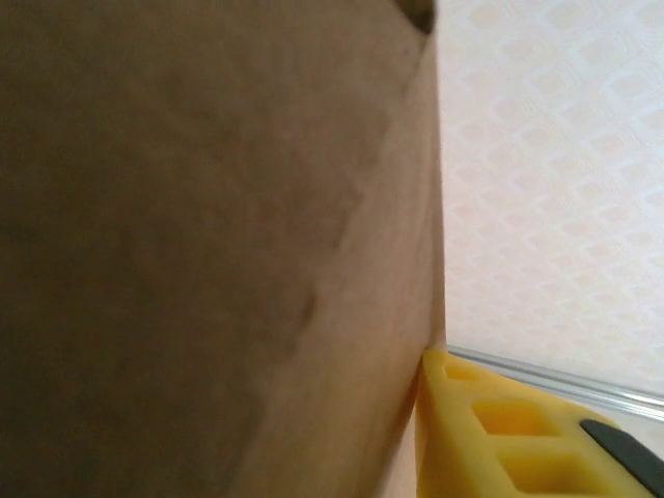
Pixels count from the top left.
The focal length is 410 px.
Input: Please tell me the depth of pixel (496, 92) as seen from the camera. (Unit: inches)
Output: Approx. 17.5 inches.
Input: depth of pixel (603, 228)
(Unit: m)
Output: Approx. 0.511 meters.
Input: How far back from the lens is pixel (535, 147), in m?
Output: Approx. 0.471 meters.
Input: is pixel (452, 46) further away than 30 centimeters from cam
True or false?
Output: True.
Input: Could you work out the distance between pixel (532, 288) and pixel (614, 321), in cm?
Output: Approx. 12.9 centimeters.
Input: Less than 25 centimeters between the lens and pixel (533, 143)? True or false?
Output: False.
